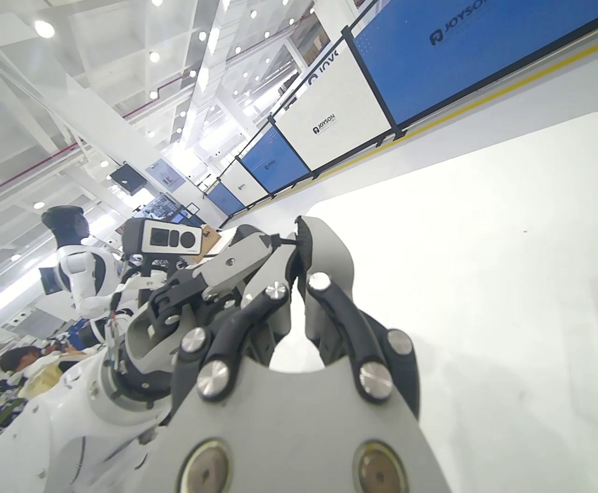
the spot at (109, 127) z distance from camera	4.23 m
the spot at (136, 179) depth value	4.85 m
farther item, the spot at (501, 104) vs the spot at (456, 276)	the spot at (501, 104)
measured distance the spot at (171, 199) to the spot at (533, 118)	5.50 m
